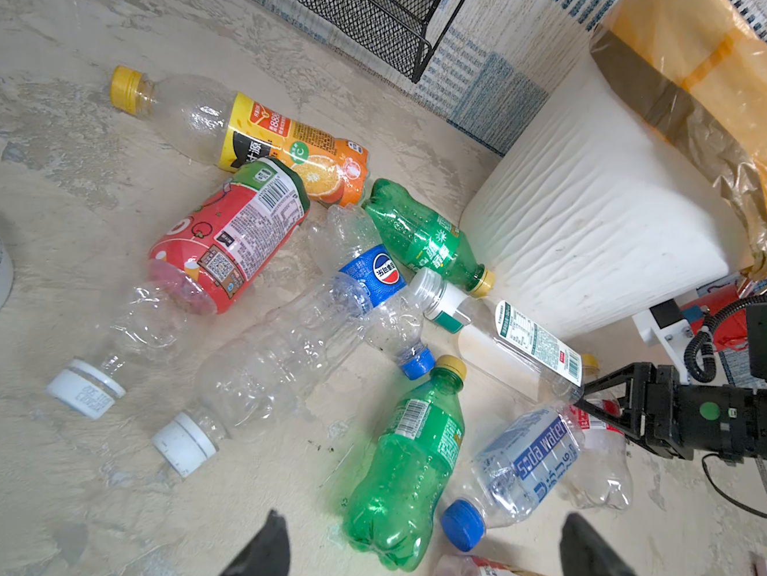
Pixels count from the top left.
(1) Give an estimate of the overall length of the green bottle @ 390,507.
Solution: Measured end to end, the green bottle @ 390,507 is approximately 15.6 cm.
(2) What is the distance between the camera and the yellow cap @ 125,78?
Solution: The yellow cap @ 125,78 sits 29.6 cm from the camera.
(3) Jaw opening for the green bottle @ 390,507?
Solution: The real width of the green bottle @ 390,507 is roughly 5.8 cm.
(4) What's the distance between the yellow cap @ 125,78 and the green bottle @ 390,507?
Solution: The segment joining the yellow cap @ 125,78 and the green bottle @ 390,507 has a length of 35.6 cm.
